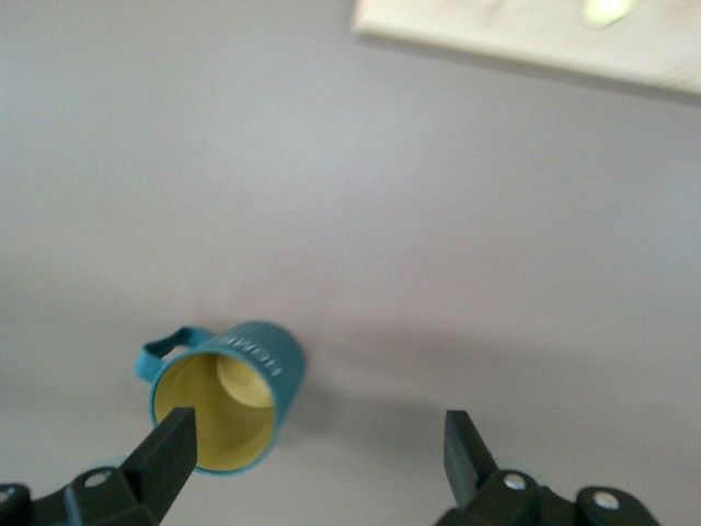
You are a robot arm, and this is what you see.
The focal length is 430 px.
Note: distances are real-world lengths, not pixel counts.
How much distance lies between point (x=343, y=450) and point (x=602, y=293), point to point? Round it.
distance from point (x=343, y=450) to point (x=602, y=293) is roughly 25 centimetres
Find the distance between point (x=343, y=450) and the camera. Round it.
Point (x=343, y=450) is at a depth of 35 centimetres.
How far into the scene is point (x=328, y=363), counting from the camera? Round it.
From where the picture was taken, point (x=328, y=363) is about 35 centimetres away.
How far into the scene is point (x=71, y=144), counting from the camera? Round it.
Looking through the camera, point (x=71, y=144) is about 36 centimetres away.
I need to know: is point (x=478, y=335) nearer the camera than point (x=495, y=480) is? (Y/N)
N
distance from camera to point (x=571, y=21)? Round it.
Looking through the camera, point (x=571, y=21) is about 31 centimetres away.
i need the depth for point (x=602, y=293)
Round it.
The distance between the lens and point (x=602, y=293) is 33 centimetres.
